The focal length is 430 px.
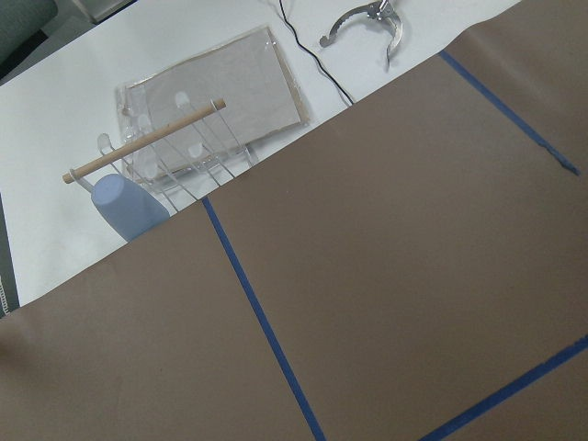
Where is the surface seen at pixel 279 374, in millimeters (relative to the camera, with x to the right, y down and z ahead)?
(-17, 173, 487)

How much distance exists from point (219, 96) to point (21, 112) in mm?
493

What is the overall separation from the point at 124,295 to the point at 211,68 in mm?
502

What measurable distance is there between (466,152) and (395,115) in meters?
0.111

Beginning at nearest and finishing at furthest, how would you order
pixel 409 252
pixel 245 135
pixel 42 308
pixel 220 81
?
pixel 409 252, pixel 42 308, pixel 245 135, pixel 220 81

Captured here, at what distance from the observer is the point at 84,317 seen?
23.02 inches

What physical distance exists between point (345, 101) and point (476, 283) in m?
0.416

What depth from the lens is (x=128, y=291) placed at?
22.97 inches

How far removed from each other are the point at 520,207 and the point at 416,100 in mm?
203

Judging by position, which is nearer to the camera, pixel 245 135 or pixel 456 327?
pixel 456 327

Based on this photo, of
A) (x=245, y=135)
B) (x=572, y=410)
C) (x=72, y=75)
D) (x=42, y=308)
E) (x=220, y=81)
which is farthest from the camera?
(x=72, y=75)

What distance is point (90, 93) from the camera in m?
0.932

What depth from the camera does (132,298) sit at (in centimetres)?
57.8

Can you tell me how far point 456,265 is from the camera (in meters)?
0.488

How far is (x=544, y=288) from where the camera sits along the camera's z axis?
0.454 meters

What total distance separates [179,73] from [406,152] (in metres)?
0.544

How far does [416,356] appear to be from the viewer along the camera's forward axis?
458mm

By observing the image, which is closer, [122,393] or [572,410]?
[572,410]

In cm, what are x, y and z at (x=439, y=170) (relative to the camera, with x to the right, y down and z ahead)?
(18.4, -6.7, 54.2)

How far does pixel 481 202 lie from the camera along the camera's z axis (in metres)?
0.511

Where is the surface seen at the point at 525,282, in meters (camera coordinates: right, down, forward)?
(0.250, 0.064, 0.462)

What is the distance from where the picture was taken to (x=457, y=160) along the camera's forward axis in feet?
1.775
